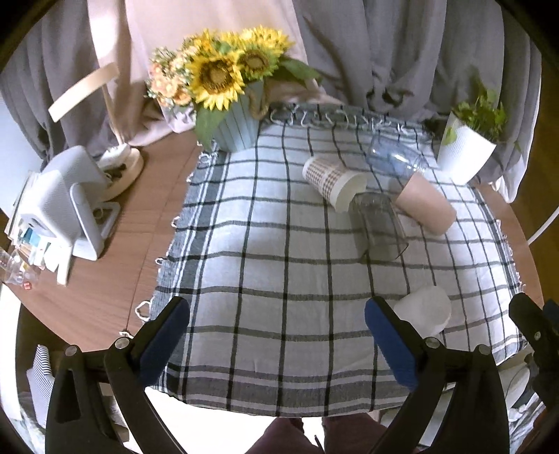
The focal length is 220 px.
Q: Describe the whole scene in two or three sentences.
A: A wooden table by curtained windows is covered with a checked, fringed cloth, with several cups and cup-like objects lying on their sides at the right. Sunflowers and other blooms stand at the back, a green plant in a white pot is at the right, and a lamp and a grey-white appliance are at the left. Dark gripper fingers reach in from the bottom of the view.
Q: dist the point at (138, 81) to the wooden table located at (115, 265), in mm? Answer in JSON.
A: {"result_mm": 515}
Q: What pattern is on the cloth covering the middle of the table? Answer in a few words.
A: Plaid checks
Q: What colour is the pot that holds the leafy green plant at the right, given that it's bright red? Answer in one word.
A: White
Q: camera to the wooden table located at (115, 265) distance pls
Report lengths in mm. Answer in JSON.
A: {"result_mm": 309}
